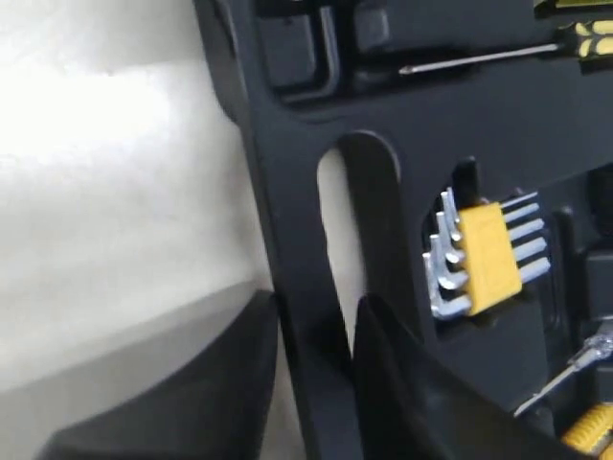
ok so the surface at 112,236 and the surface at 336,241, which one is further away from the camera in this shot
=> Of the surface at 112,236 and the surface at 336,241, the more remote from the camera is the surface at 336,241.
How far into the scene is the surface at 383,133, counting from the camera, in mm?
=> The scene depth at the surface at 383,133 is 126 mm.
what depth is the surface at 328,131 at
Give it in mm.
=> The scene depth at the surface at 328,131 is 114 mm.
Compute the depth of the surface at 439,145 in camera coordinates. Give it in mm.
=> From where the picture was taken, the surface at 439,145 is about 138 mm away.
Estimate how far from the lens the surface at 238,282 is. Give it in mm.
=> The z-distance from the camera to the surface at 238,282 is 135 mm.
